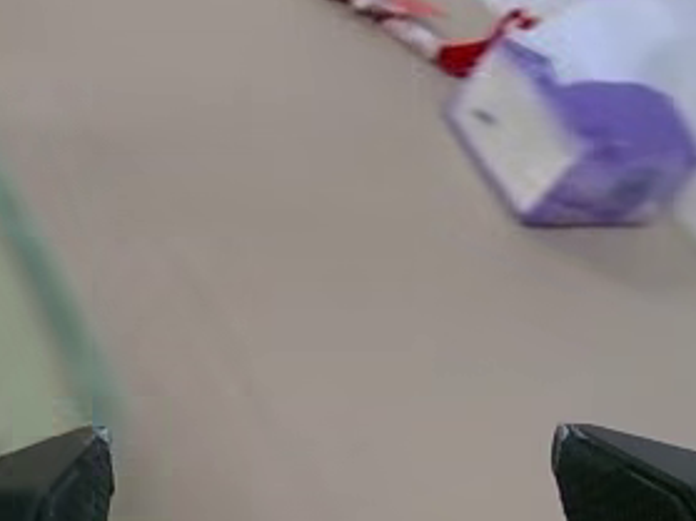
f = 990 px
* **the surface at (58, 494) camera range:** 76 mm
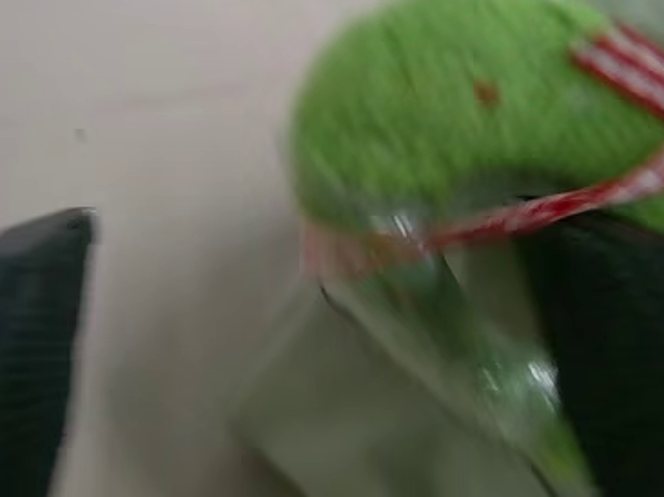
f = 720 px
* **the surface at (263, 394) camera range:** 182 mm
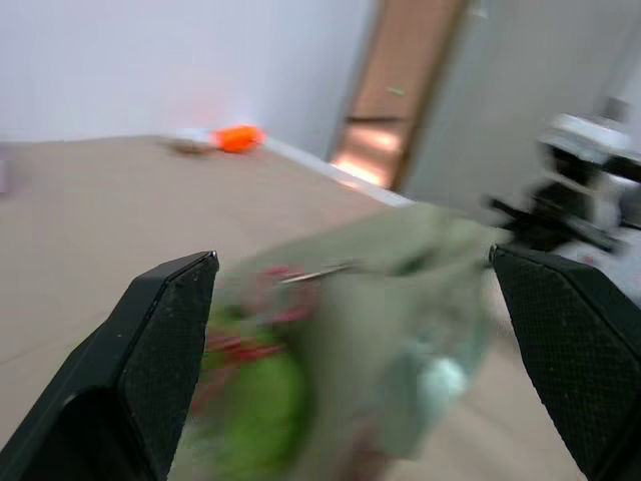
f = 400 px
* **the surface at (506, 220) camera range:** 351 mm
